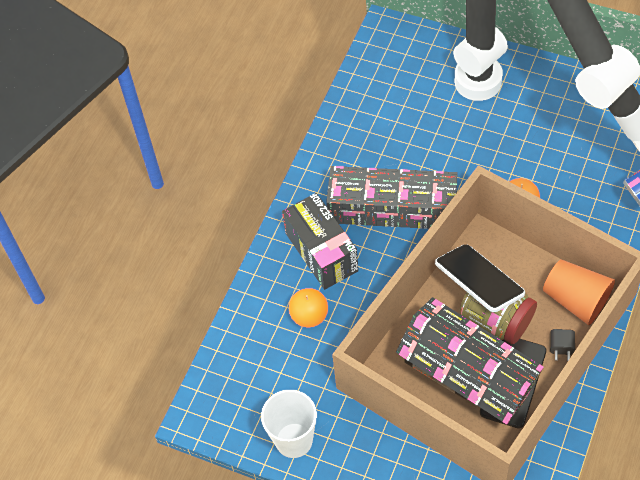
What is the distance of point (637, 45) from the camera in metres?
2.153

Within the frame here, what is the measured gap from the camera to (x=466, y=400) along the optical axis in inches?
75.41

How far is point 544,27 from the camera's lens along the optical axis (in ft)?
7.240

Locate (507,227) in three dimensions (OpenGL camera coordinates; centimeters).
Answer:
(30.7, 2.0, -206.0)

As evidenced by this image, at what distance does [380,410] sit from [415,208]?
34.2 cm

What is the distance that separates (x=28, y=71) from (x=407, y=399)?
44.87 inches

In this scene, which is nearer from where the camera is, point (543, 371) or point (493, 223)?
point (543, 371)

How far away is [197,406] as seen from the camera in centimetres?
194.1

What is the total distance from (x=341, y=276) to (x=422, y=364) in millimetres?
248

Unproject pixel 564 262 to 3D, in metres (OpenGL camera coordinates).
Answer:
(0.380, -0.035, -1.954)

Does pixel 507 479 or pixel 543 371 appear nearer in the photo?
pixel 507 479

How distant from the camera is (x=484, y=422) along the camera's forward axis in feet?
6.218

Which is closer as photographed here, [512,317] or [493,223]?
[512,317]

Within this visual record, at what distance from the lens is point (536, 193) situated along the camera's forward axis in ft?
6.708

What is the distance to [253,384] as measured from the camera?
195.4 cm

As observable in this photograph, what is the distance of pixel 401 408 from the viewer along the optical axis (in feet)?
6.011

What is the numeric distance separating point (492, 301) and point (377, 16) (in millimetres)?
691
